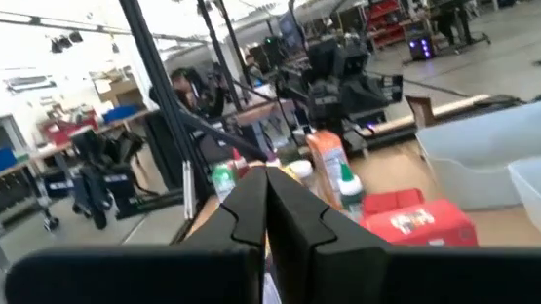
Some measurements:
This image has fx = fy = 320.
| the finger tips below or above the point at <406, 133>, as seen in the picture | Below. |
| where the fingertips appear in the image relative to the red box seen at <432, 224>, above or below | Above. |
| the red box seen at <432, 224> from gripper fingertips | 7 in. |
